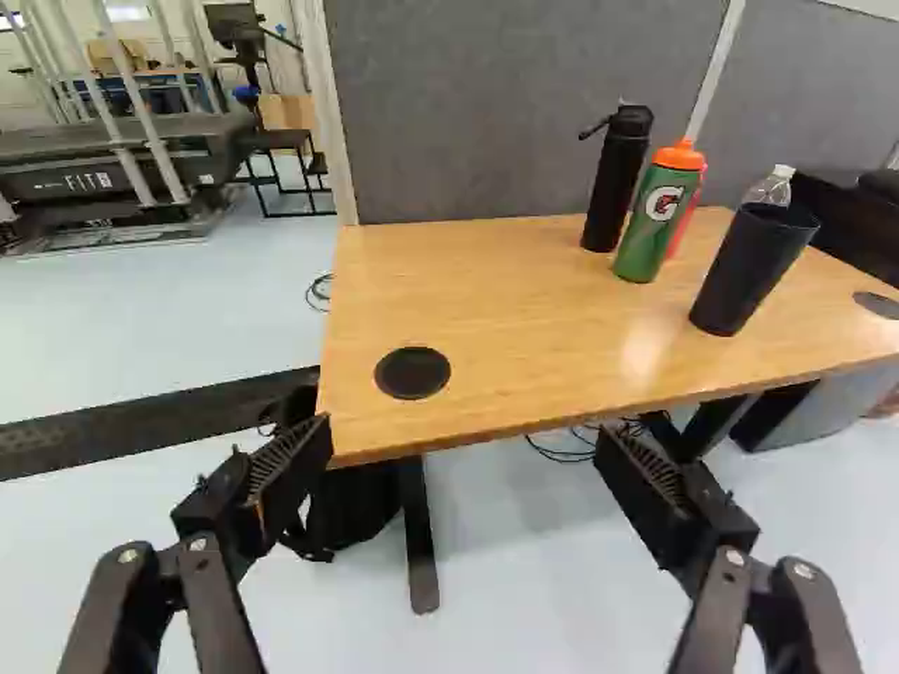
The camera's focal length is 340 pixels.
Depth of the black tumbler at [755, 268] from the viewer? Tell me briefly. The black tumbler at [755, 268] sits about 42.1 cm away.
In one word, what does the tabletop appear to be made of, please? Wood
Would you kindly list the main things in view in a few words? Table, bottles, dark container, grey partition, cables, treadmill-like machine, gripper fingers
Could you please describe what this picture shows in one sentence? A two-fingered gripper faces a light wooden table with several bottles and a dark cup-like container on it, with a grey partition behind and a treadmill-like machine in the background.
